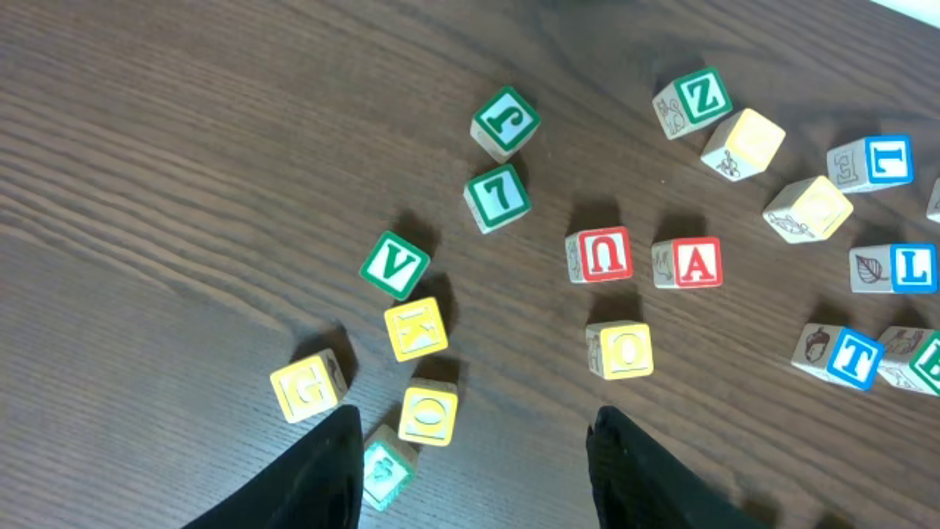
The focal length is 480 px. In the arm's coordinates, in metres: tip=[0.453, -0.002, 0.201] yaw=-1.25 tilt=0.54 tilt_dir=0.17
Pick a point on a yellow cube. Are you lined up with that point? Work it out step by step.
Yellow cube: pixel (413, 318)
Where the gripper would land: (442, 348)
Gap right in the picture ~ -0.016 m
Gap up in the picture ~ 0.017 m
Picture right, in the arm's axes = (cos(yaw), sin(yaw)) = (cos(-1.25), sin(-1.25)) = (0.315, -0.949)
Picture up, in the arm's axes = (-sin(yaw), cos(yaw)) = (0.949, 0.315)
Move = gap right * picture right + gap up * picture up = -0.016 * (0.315, -0.949) + 0.017 * (0.949, 0.315) = (0.011, 0.021) m
Target = tip + move = (0.453, -0.002) + (0.011, 0.021) = (0.464, 0.019) m
Distance to move = sqrt(0.011**2 + 0.021**2) = 0.024 m
Lined up (within 0.02 m)? 0.024 >= 0.02, so no
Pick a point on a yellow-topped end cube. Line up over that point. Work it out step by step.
Yellow-topped end cube: pixel (429, 410)
Where the gripper would land: (442, 348)
Gap right in the picture ~ -0.006 m
Gap up in the picture ~ -0.035 m
Picture right, in the arm's axes = (cos(yaw), sin(yaw)) = (cos(-1.25), sin(-1.25)) = (0.315, -0.949)
Picture up, in the arm's axes = (-sin(yaw), cos(yaw)) = (0.949, 0.315)
Move = gap right * picture right + gap up * picture up = -0.006 * (0.315, -0.949) + (-0.035) * (0.949, 0.315) = (-0.035, -0.005) m
Target = tip + move = (0.453, -0.002) + (-0.035, -0.005) = (0.418, -0.007) m
Distance to move = sqrt((-0.035)**2 + (-0.005)**2) = 0.035 m
Lined up to begin with (within 0.02 m)? 0.035 >= 0.02, so no
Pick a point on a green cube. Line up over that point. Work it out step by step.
Green cube: pixel (397, 263)
Where the gripper would land: (442, 348)
Gap right in the picture ~ -0.026 m
Gap up in the picture ~ 0.048 m
Picture right, in the arm's axes = (cos(yaw), sin(yaw)) = (cos(-1.25), sin(-1.25)) = (0.315, -0.949)
Picture up, in the arm's axes = (-sin(yaw), cos(yaw)) = (0.949, 0.315)
Move = gap right * picture right + gap up * picture up = -0.026 * (0.315, -0.949) + 0.048 * (0.949, 0.315) = (0.037, 0.040) m
Target = tip + move = (0.453, -0.002) + (0.037, 0.040) = (0.490, 0.038) m
Distance to move = sqrt(0.037**2 + 0.040**2) = 0.054 m
Lined up to begin with (within 0.02 m)? 0.054 >= 0.02, so no
